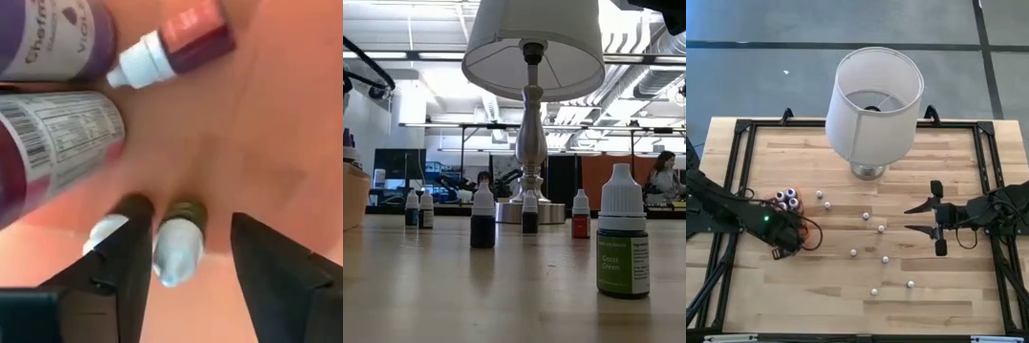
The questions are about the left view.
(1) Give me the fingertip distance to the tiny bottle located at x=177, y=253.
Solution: Approximately 0.5 in.
